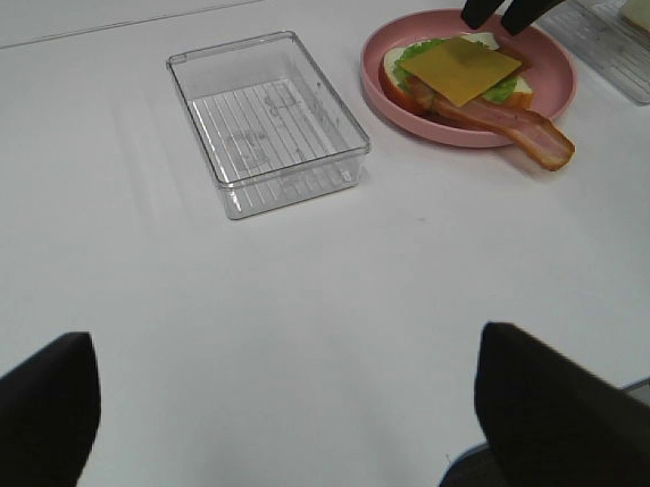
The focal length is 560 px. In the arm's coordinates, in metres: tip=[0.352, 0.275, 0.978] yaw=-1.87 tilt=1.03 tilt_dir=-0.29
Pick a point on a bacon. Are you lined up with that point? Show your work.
Bacon: pixel (525, 127)
Where the gripper would land if lowered straight down: below the picture
Offset right in the picture ≈ 0.215 m
Offset up in the picture ≈ 0.318 m
Picture right, in the arm's axes = (cos(yaw), sin(yaw)) = (cos(-1.87), sin(-1.87)) = (-0.295, -0.956)
Picture up, in the arm's axes = (-sin(yaw), cos(yaw)) = (0.956, -0.295)
Move = offset right · picture right + offset up · picture up = 0.215 · (-0.295, -0.956) + 0.318 · (0.956, -0.295) = (0.241, -0.299) m
New position = tip + move = (0.352, 0.275) + (0.241, -0.299) = (0.593, -0.024) m
Distance to move = √(0.241² + (-0.299)²) = 0.384 m
Lined up (within 0.02 m)? 0.384 ≥ 0.02, so no
